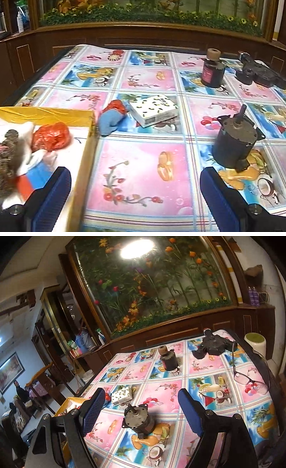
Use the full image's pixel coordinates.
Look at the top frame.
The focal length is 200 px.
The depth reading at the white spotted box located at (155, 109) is 0.337 metres.
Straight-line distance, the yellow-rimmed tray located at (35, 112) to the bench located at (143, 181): 0.211 metres.
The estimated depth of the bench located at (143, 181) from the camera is 0.248 metres.
